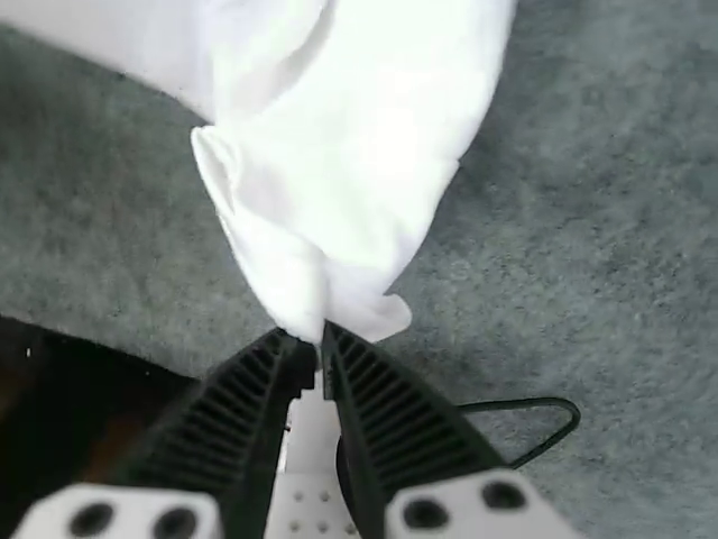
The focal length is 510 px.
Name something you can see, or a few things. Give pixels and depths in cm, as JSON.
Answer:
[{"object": "white shirt", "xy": [349, 147], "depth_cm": 15.0}]

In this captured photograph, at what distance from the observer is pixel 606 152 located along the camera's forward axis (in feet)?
0.610

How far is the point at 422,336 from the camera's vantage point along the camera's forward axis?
22.9cm

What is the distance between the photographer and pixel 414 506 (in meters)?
0.076

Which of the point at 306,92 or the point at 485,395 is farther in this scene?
the point at 485,395

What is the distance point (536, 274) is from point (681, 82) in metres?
0.084

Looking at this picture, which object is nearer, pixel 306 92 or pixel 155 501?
pixel 155 501

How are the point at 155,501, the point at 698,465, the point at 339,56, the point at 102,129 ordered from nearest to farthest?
the point at 155,501 → the point at 339,56 → the point at 102,129 → the point at 698,465

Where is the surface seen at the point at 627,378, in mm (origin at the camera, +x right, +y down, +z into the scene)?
(126, 53, 234)

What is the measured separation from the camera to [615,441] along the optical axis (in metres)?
0.253

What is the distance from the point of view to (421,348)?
232mm

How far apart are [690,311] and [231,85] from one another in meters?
0.203

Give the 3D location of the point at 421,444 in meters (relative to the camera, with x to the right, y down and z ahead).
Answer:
(0.013, 0.033, 0.094)

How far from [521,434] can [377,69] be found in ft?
0.632

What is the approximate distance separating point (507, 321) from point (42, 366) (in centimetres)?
21.2

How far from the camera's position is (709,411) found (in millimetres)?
240

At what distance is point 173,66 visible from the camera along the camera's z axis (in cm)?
17.5

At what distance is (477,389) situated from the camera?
0.793ft
